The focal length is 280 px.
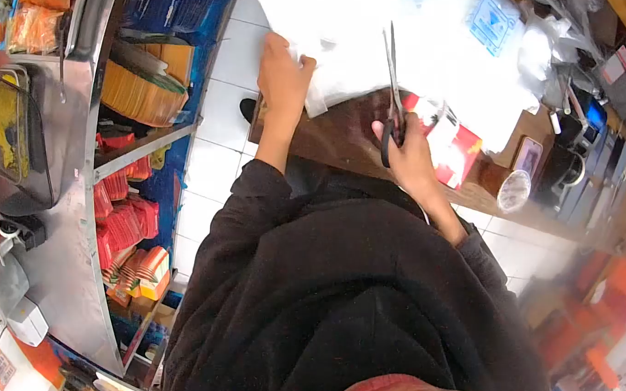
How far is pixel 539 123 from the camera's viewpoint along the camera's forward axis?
50.8 cm

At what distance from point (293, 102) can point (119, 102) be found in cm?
93.2

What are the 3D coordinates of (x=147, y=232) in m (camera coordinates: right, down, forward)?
(-0.844, 0.210, 1.265)

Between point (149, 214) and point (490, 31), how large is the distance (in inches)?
59.16

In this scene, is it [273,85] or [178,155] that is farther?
[178,155]

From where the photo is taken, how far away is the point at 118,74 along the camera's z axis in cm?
82.2

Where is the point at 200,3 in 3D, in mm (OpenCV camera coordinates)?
(-456, -757, 876)

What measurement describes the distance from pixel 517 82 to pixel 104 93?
1356 mm

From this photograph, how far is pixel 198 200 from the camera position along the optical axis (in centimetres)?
141.5

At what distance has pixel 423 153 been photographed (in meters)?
0.370

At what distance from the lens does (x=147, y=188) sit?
1.248 metres

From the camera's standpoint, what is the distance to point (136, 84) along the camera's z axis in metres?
0.874

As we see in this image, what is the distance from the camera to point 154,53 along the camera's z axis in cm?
91.7

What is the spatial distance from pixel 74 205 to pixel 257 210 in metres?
0.540

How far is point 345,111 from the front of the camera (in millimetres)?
493

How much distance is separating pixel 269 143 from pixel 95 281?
2.284ft

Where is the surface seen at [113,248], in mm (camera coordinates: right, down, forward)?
(-856, 253, 992)

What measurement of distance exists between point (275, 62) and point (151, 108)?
85.1 centimetres

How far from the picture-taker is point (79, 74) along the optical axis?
399 mm
